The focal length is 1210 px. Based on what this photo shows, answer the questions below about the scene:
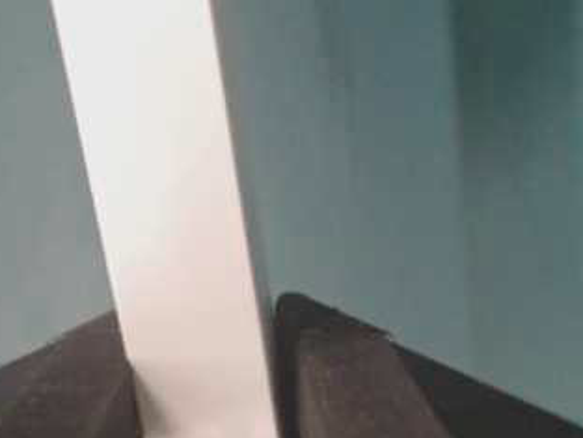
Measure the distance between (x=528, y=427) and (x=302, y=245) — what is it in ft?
0.844

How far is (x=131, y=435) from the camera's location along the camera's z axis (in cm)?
12.2

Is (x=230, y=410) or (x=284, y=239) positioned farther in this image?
(x=284, y=239)

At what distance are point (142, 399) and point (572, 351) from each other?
0.870 ft

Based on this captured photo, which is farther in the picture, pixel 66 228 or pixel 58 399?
pixel 66 228

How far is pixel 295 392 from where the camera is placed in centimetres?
13.6

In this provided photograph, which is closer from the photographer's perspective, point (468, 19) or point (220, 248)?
point (220, 248)

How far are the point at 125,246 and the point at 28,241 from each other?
0.245 metres

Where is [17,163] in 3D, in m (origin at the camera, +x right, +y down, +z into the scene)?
(-0.078, -0.016, 0.344)

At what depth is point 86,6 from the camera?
108mm

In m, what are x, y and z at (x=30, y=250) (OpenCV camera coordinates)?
(-0.077, 0.009, 0.354)

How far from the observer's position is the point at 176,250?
11.5 centimetres

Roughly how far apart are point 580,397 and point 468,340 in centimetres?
4.0

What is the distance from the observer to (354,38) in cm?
33.2

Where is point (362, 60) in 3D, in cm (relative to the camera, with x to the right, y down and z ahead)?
(1.9, -4.3, 33.5)

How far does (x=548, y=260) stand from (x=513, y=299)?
0.016 m

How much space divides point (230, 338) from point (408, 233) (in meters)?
0.239

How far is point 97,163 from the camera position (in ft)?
0.370

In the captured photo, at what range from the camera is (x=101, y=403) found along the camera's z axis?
108 mm

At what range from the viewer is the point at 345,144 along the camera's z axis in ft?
1.126

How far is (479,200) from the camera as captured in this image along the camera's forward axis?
349 millimetres
